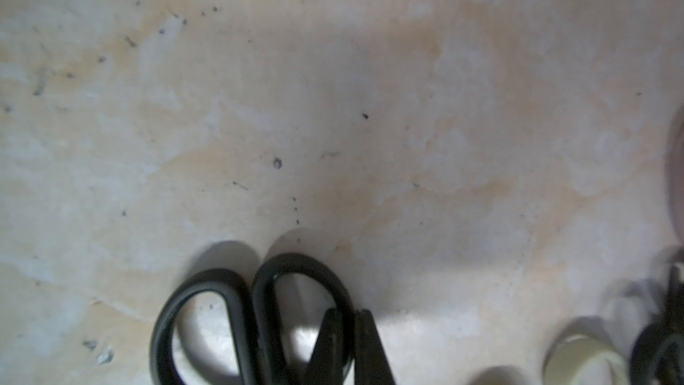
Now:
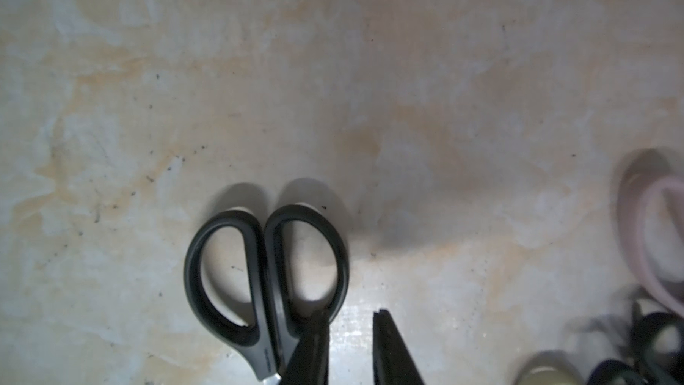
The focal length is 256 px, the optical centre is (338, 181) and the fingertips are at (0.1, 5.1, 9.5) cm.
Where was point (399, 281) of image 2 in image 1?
[441, 221]
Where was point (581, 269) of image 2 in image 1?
[629, 224]
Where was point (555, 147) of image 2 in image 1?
[623, 82]
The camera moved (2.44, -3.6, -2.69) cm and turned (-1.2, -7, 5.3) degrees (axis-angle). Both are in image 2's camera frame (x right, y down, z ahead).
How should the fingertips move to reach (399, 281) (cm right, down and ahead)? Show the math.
Match in image 1: (441, 221)
Lens distortion: small
Without the rotation = (441, 221) rotated by (1.2, 7, -5.3) degrees = (482, 206)
Parallax in x = 482 − 399 = 83 px
Pixels from centre = 482 − 338 = 144 px
Depth = (focal length × move right − pixels from centre × move ahead) / parallax = (256 × 2.44 − 144 × (-2.69)) / 83 = (624.64 − (-387.36)) / 83 = 1012 / 83 = 12.2 cm
Right of the camera ≈ 2.9 cm
Down from the camera ≈ 4.4 cm
From the fingertips = (right, down, depth) − fingertips = (2.9, 4.4, 12.2) − (0.1, 5.1, 9.5) = (2.8, -0.7, 2.7) cm
Would closing now pinch that exact spot? no
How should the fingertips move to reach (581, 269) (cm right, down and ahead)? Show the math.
Match in image 1: (629, 224)
Lens distortion: small
Without the rotation = (629, 224) rotated by (1.2, 7, -5.3) degrees = (715, 192)
Parallax in x = 715 − 581 = 134 px
Pixels from centre = 715 − 338 = 377 px
Depth = (focal length × move right − pixels from centre × move ahead) / parallax = (256 × 2.44 − 377 × (-2.69)) / 134 = (624.64 − (-1014.13)) / 134 = 1638.77 / 134 = 12.2 cm
Right of the camera ≈ 11.6 cm
Down from the camera ≈ 3.9 cm
From the fingertips = (right, down, depth) − fingertips = (11.6, 3.9, 12.2) − (0.1, 5.1, 9.5) = (11.5, -1.2, 2.7) cm
Would closing now pinch that exact spot? no
